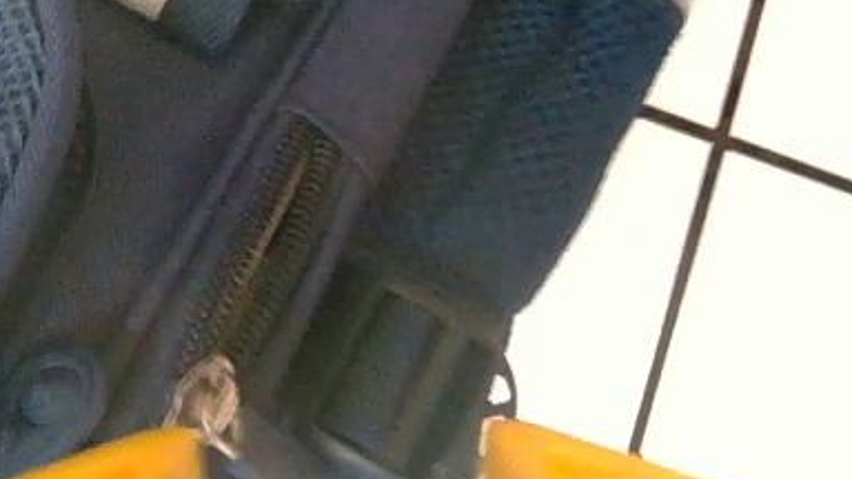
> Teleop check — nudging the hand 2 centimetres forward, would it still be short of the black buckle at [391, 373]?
Yes
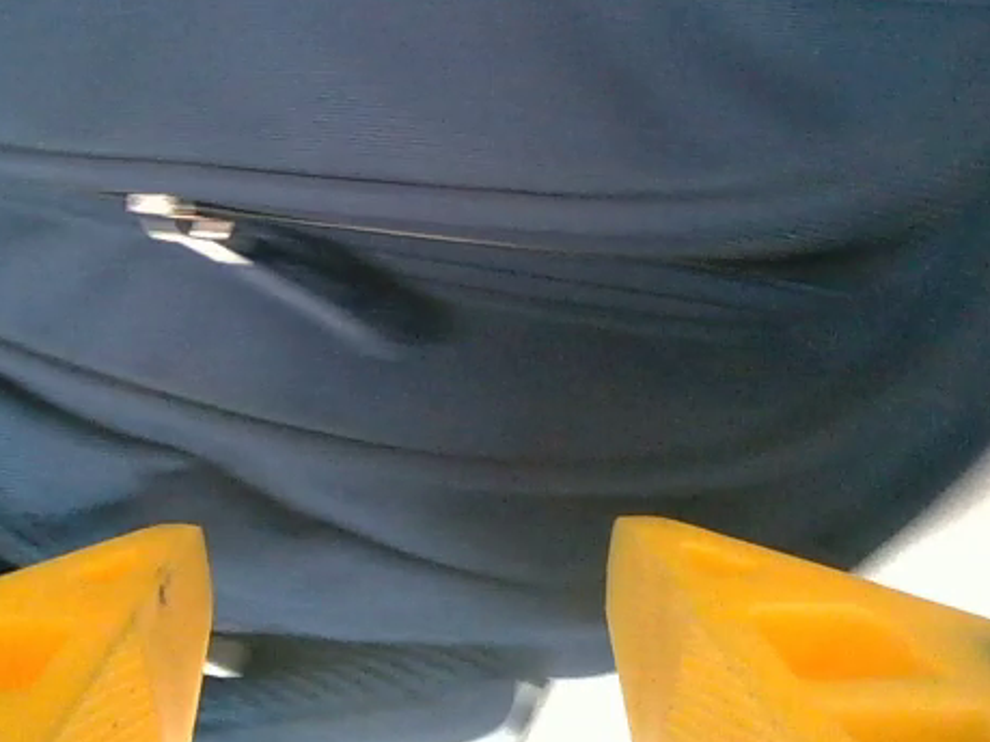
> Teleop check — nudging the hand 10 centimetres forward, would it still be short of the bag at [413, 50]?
No
